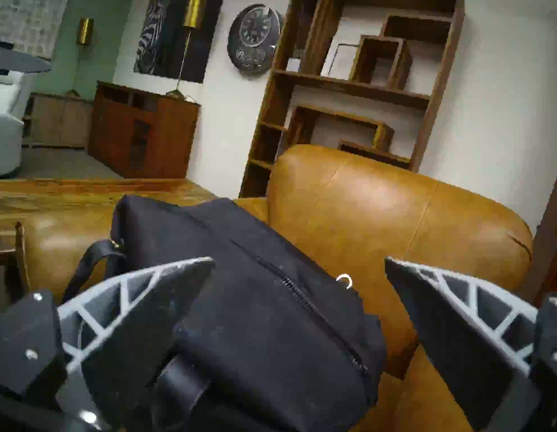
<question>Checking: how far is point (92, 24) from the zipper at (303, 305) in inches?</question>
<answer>170.8 inches</answer>
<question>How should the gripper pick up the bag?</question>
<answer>Pinch a fold of its soft fabric or take it by a strap, then lift slowly so it doesn't slip.</answer>
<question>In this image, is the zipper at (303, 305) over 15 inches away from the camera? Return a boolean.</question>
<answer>false</answer>
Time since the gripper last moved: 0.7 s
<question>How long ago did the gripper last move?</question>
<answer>0.7 s ago</answer>
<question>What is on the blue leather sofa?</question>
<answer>The leather seat is tan, not blue; a dark bag is on it.</answer>
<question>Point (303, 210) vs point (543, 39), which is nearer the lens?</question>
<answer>point (303, 210)</answer>
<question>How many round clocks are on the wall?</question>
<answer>There is one round clock on the wall.</answer>
